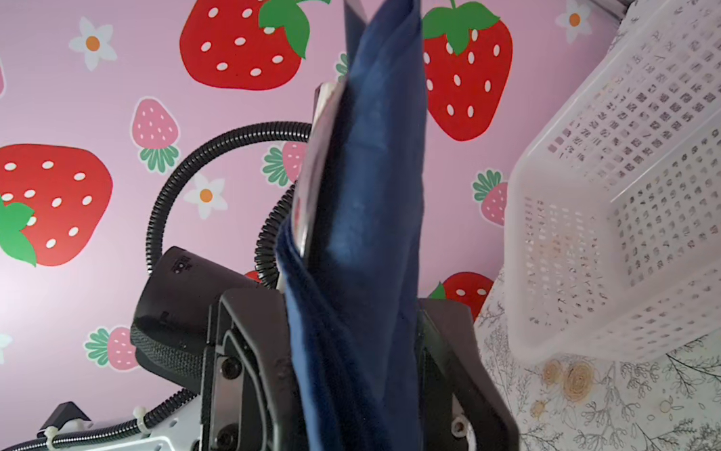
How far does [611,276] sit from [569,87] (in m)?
0.396

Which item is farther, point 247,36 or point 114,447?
point 247,36

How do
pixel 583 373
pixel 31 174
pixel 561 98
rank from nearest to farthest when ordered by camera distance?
1. pixel 583 373
2. pixel 31 174
3. pixel 561 98

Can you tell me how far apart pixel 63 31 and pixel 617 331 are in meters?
0.742

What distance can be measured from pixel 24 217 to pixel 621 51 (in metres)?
0.759

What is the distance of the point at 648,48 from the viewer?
43.2cm

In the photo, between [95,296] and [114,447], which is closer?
[114,447]

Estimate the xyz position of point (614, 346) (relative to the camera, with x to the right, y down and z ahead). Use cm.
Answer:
(18.9, 8.6, 34.0)

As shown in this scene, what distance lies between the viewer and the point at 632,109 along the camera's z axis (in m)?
0.463

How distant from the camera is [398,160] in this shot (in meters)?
0.088

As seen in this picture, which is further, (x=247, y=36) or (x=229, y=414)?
(x=247, y=36)

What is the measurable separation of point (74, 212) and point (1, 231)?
0.345 ft

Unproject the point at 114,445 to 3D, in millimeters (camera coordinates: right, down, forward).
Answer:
(-175, 147, 306)

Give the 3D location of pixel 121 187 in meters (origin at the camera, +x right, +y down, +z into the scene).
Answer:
(-0.348, -0.050, 0.660)

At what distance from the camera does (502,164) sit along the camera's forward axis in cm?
74.9

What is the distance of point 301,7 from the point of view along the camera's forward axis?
689 mm

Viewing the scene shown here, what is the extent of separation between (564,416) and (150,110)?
0.637m

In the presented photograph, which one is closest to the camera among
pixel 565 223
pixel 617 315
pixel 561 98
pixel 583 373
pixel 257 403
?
pixel 257 403

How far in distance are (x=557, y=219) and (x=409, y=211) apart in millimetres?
456

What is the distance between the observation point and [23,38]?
2.082ft

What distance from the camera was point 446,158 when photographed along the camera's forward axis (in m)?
0.733

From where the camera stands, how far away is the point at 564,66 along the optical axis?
2.482ft

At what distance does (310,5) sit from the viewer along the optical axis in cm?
69.0
